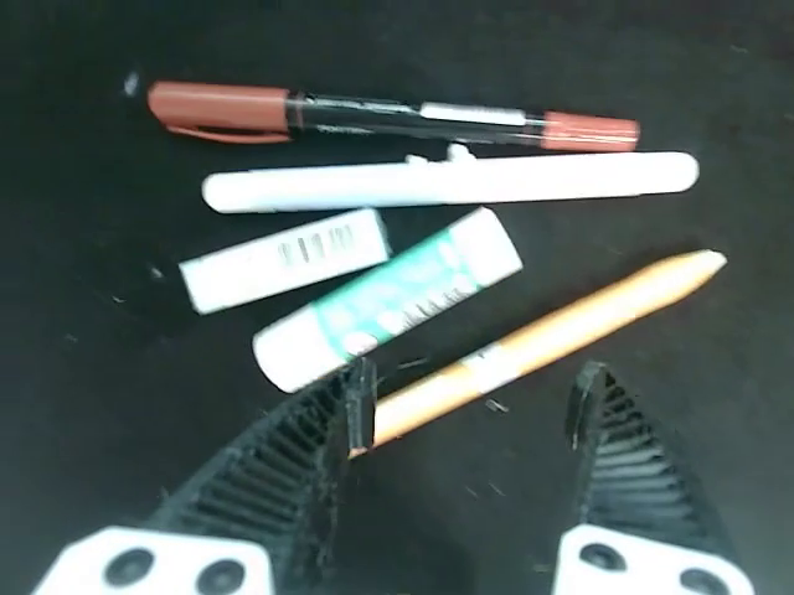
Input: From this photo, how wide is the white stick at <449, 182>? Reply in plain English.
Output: The estimated width of the white stick at <449, 182> is 12 millimetres.
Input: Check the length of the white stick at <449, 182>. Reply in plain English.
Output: Lengthwise, the white stick at <449, 182> comes in at around 149 millimetres.
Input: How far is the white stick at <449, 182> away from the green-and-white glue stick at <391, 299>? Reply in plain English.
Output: As the crow flies, the white stick at <449, 182> to the green-and-white glue stick at <391, 299> is 39 millimetres.
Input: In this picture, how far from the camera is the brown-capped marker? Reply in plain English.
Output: Relative to the camera, the brown-capped marker sits at a depth of 168 millimetres.
